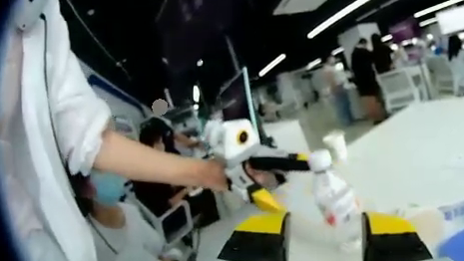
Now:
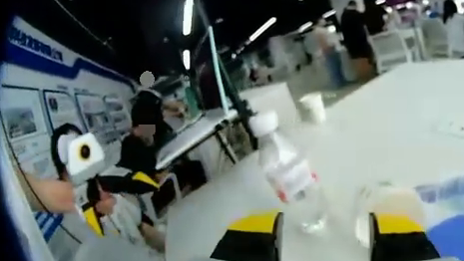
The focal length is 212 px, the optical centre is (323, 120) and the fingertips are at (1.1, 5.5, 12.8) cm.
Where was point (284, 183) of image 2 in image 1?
[335, 209]
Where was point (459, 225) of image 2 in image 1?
out of view
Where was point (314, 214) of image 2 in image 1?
[354, 235]
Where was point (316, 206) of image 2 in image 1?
[357, 227]
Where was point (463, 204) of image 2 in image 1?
out of view
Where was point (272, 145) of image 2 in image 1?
[324, 177]
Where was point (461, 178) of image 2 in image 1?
out of view
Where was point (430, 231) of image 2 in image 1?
[449, 241]
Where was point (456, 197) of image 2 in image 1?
out of view
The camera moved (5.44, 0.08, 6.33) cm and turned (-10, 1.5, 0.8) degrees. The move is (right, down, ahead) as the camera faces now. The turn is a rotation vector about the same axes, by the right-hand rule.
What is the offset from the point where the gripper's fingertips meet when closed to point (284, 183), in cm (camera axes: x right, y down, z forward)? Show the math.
Match in image 1: (335, 209)
Lens distortion: small
Without the rotation = (335, 209) rotated by (10, -1.5, -0.8) degrees = (330, 168)
Shift in x = 330 − 284 = 46 px
Pixels from centre = 330 − 323 = 7 px
Depth = (focal length × move right − pixels from centre × move ahead) / shift = (212 × 5.44 − 7 × 6.33) / 46 = (1153.28 − 44.31) / 46 = 1108.97 / 46 = 24.1 cm
Right of the camera ≈ -4.6 cm
Down from the camera ≈ 7.5 cm
From the fingertips = (right, down, depth) − fingertips = (-4.6, 7.5, 24.1) − (1.1, 5.5, 12.8) = (-5.7, 2.0, 11.3) cm
Would closing now pinch that exact spot? no
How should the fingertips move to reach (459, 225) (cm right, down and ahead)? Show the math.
Match in image 1: out of view, so can't triangulate
Depth ≈ 17.6 cm
Right of the camera ≈ 14.9 cm
Down from the camera ≈ 11.6 cm
From the fingertips = (right, down, depth) − fingertips = (14.9, 11.6, 17.6) − (1.1, 5.5, 12.8) = (13.8, 6.1, 4.8) cm
Would closing now pinch that exact spot? no
